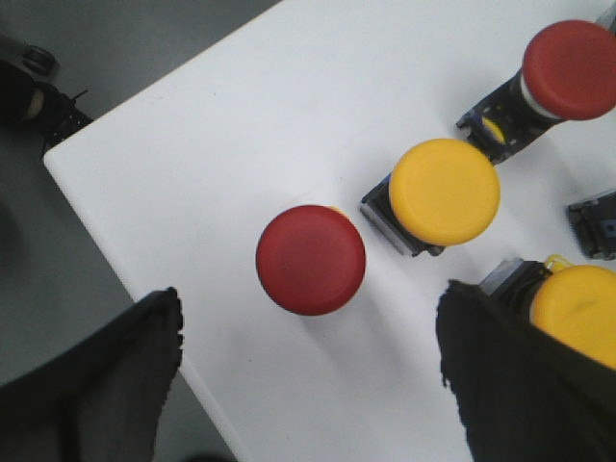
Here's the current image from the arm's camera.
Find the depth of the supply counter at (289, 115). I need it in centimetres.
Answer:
24.5 centimetres.
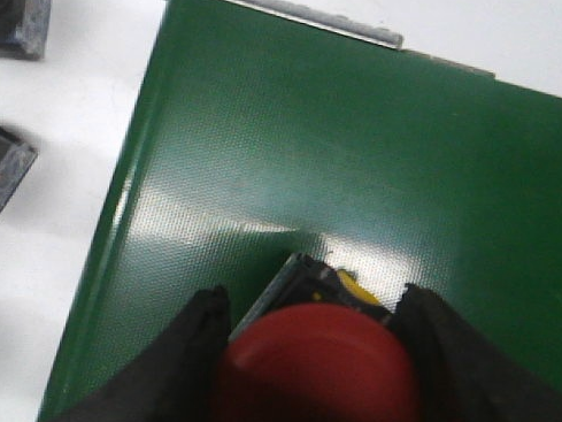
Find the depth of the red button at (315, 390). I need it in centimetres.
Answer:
10.0 centimetres.
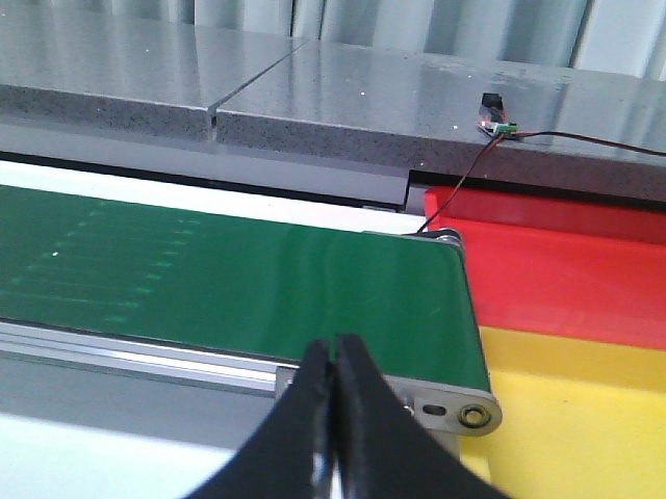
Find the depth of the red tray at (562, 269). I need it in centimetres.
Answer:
50.2 centimetres.
